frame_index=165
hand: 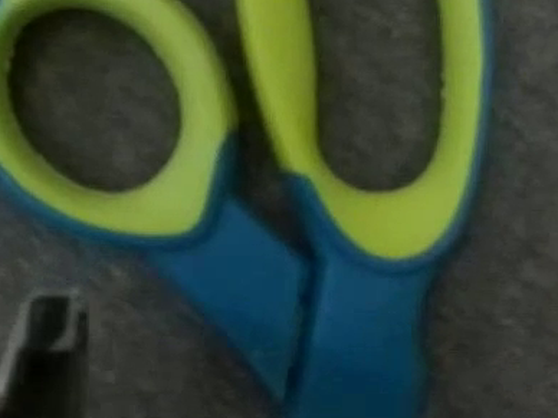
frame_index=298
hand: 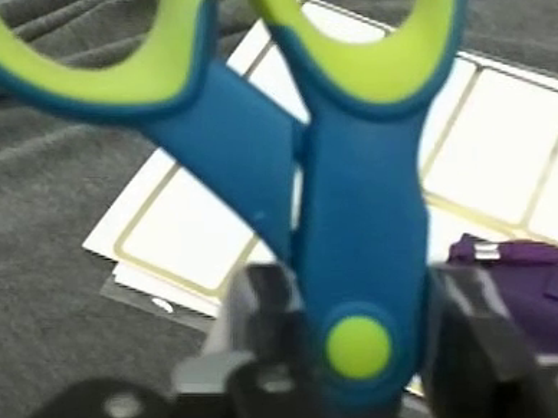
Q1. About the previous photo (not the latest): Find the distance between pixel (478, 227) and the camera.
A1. 180 mm

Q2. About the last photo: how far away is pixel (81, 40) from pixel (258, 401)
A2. 440 mm

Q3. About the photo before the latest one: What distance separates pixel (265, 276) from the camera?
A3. 170 mm

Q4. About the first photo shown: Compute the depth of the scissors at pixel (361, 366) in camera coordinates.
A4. 171 mm

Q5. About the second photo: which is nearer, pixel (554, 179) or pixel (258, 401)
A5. pixel (258, 401)

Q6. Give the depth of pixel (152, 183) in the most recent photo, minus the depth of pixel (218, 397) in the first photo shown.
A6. 306 mm

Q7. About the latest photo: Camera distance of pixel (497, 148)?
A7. 534 mm

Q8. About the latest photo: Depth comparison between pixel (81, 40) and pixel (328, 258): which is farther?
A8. pixel (81, 40)

